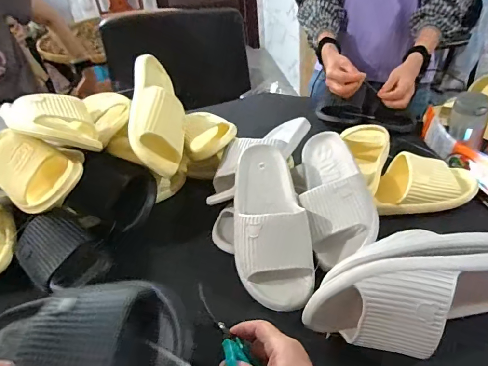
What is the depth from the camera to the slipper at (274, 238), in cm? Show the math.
Edge pixels: (261, 144), (280, 311)
Physical span parallel to the image plane ≈ 24.3 cm
Span in pixels = sqrt((280 - 261)^2 + (311 - 144)^2) = 168 px
Focal length ≈ 370 px
Distance = focal length * physical span / span in pixels = 370 * 24.3 / 168 = 53.5 cm
